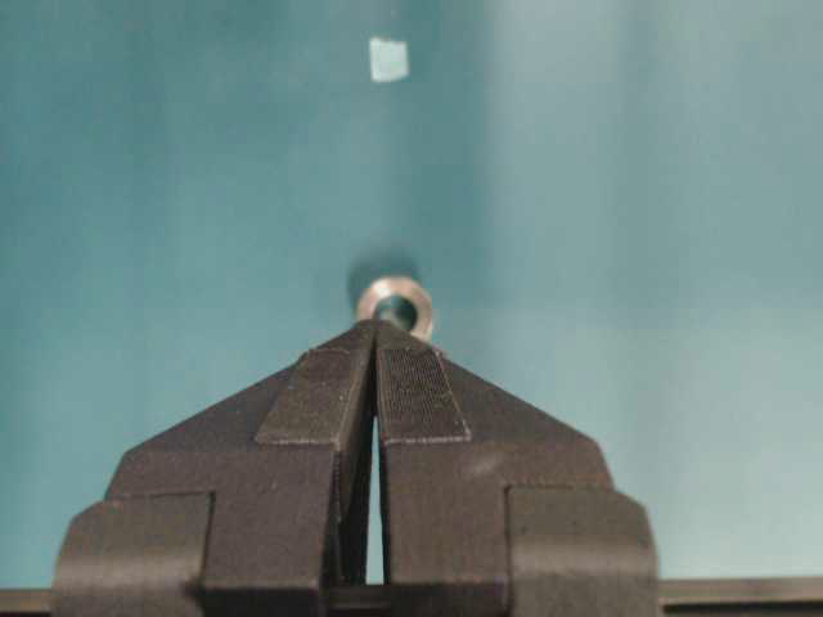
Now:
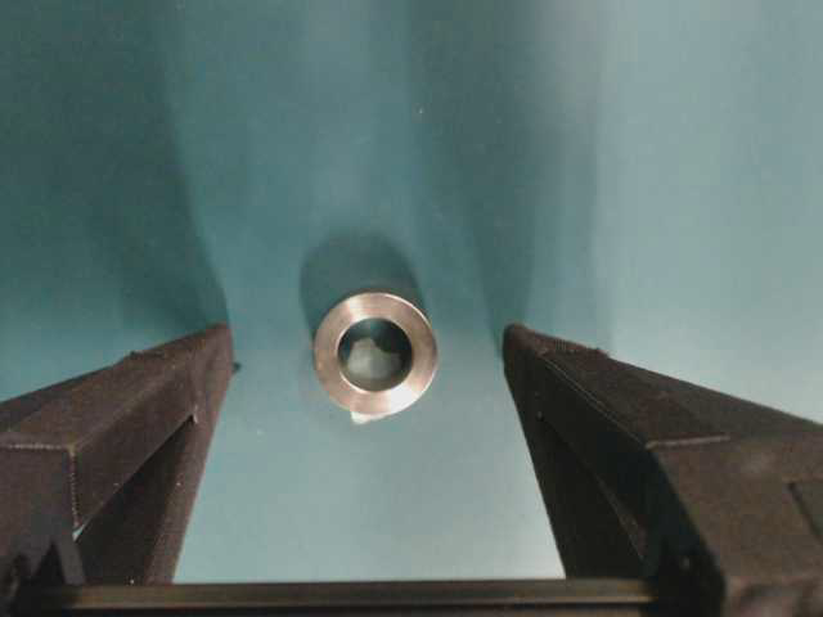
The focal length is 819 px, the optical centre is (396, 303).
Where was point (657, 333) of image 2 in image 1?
[570, 297]
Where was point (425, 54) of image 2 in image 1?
[421, 132]
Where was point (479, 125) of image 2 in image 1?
[454, 172]
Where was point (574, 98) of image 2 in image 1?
[511, 155]
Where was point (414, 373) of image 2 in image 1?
[419, 325]
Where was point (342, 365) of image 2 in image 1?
[375, 321]
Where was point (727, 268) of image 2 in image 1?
[611, 255]
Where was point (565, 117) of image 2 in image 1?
[506, 167]
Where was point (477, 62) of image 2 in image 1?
[452, 136]
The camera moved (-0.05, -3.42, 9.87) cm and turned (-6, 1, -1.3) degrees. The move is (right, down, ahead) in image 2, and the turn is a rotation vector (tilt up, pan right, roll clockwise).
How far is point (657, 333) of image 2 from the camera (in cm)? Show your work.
In image 1: (570, 297)
Lens distortion: small
With the camera's turn undone = (570, 297) rotated by (6, -1, 1.3) degrees = (557, 215)
Disparity in y = 215 - 333 = -118 px
Pixels from centre = 215 - 303 = -88 px
Depth = (focal length * move down - pixels from centre * move ahead) / disparity = (819 * (-3.42) - (-88) * 9.87) / (-118) = (-2800.98 - (-868.56)) / (-118) = -1932.42 / (-118) = 16.4 cm
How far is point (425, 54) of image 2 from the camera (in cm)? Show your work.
In image 1: (421, 132)
Lens distortion: small
With the camera's turn undone = (421, 132) rotated by (6, -1, 1.3) degrees = (412, 41)
Disparity in x = 412 - 425 = -13 px
Pixels from centre = 412 - 396 = 16 px
Depth = (focal length * move right - pixels from centre * move ahead) / disparity = (819 * (-0.05) - 16 * 9.87) / (-13) = (-40.95 - 157.92) / (-13) = -198.87 / (-13) = 15.3 cm
